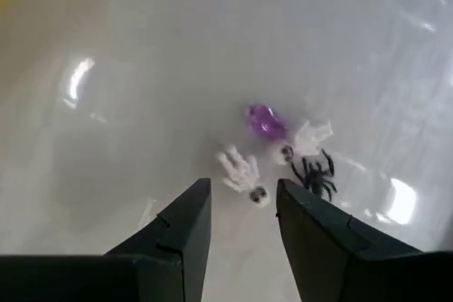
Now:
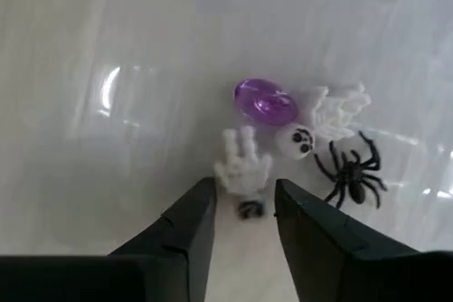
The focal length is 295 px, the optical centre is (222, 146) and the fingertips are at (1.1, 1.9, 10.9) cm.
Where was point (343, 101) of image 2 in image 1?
[316, 131]
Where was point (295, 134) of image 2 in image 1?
[283, 149]
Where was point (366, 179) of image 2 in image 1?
[324, 182]
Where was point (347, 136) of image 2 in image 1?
[314, 154]
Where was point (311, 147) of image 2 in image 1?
[291, 158]
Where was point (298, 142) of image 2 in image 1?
[284, 154]
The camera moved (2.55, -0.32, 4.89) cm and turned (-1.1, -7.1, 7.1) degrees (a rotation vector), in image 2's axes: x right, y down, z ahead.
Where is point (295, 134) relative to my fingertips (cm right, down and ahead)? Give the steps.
Same point in image 1: (283, 149)
Lens distortion: small
With the camera's turn undone = (283, 149) rotated by (1.1, 7.1, -7.1) degrees = (322, 133)
Parallax in x = 322 - 295 = 27 px
Pixels from centre = 322 - 222 = 100 px
Depth = (focal length × move right - pixels from centre × move ahead) / parallax = (295 × 2.55 - 100 × 4.89) / 27 = (752.25 - 489) / 27 = 263.25 / 27 = 9.8 cm
Right of the camera = (x - centre x) × depth / focal length = (295 - 222) × 9.8 / 295 = 2.4 cm
Down from the camera = (y - centre y) × depth / focal length = (134 - 146) × 9.8 / 295 = -0.4 cm
Offset = (right, down, depth) - fingertips = (2.4, -0.4, 9.8) - (1.1, 1.9, 10.9) = (1.3, -2.3, -1.1) cm
Between the fingers? no
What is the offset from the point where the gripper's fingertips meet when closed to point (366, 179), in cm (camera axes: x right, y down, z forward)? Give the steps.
Same point in image 1: (324, 182)
Lens distortion: small
With the camera's turn undone = (324, 182) rotated by (1.1, 7.1, -7.1) degrees = (370, 162)
Parallax in y = 162 - 179 = -17 px
Pixels from centre = 162 - 146 = 16 px
Depth = (focal length × move down - pixels from centre × move ahead) / parallax = (295 × (-0.32) - 16 × 4.89) / (-17) = (-94.4 - 78.24) / (-17) = -172.64 / (-17) = 10.2 cm
Right of the camera = (x - centre x) × depth / focal length = (366 - 222) × 10.2 / 295 = 5.0 cm
Down from the camera = (y - centre y) × depth / focal length = (179 - 146) × 10.2 / 295 = 1.1 cm
Offset = (right, down, depth) - fingertips = (5.0, 1.1, 10.2) - (1.1, 1.9, 10.9) = (3.9, -0.8, -0.7) cm
Between the fingers? maybe
